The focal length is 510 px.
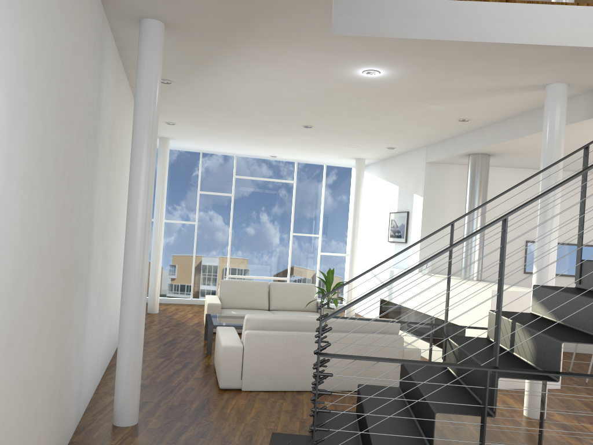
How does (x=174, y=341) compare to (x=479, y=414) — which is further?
(x=174, y=341)

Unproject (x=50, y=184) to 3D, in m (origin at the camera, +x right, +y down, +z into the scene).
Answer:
(-0.96, -0.20, 2.00)

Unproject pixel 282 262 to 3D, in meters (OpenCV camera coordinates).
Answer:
(-0.23, 0.44, 8.49)

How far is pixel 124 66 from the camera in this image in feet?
13.1

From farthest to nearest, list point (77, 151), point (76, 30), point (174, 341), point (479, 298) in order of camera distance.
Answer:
point (174, 341)
point (479, 298)
point (77, 151)
point (76, 30)

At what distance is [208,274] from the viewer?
26.9ft

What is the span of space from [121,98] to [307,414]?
9.02 ft

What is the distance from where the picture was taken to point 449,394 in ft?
7.84

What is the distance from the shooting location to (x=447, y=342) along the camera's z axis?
116 inches

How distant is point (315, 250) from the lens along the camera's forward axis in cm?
862

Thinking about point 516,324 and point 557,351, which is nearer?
point 557,351

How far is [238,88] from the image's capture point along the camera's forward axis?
438 centimetres

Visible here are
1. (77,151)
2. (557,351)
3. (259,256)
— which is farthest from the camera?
(259,256)

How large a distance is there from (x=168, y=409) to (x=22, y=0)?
2.59m

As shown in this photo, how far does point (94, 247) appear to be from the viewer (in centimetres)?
316

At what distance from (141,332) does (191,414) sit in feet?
2.17

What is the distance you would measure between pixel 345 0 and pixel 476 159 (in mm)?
2976

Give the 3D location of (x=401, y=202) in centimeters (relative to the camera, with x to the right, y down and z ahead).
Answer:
(142, -45, 695)

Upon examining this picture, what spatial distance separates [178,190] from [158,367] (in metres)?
4.21

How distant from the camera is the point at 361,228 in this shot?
331 inches

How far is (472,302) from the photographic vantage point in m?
4.63

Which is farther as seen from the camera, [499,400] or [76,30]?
[499,400]

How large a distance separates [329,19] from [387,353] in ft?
8.26
